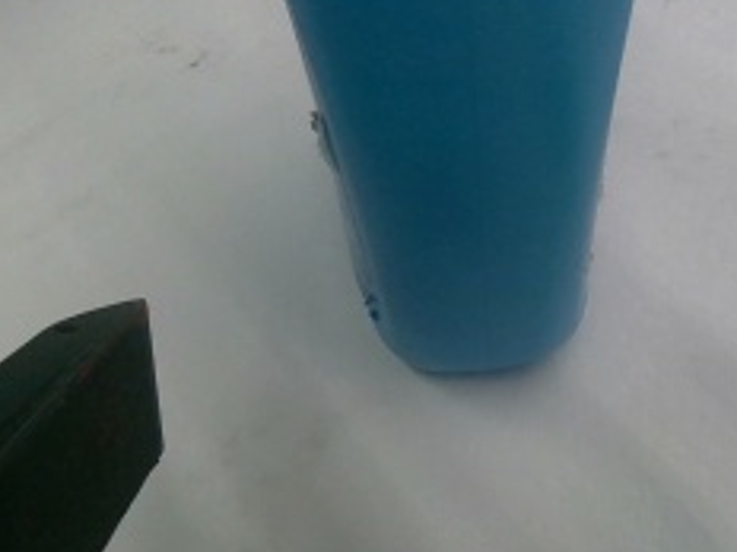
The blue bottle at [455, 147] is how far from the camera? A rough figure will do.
I'd estimate 11 cm.

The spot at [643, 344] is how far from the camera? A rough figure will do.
I'd estimate 16 cm.

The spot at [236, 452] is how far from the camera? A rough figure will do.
I'd estimate 17 cm.

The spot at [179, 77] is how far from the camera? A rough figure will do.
I'd estimate 26 cm.

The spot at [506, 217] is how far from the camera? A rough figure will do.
I'd estimate 12 cm.

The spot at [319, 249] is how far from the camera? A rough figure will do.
I'd estimate 20 cm.

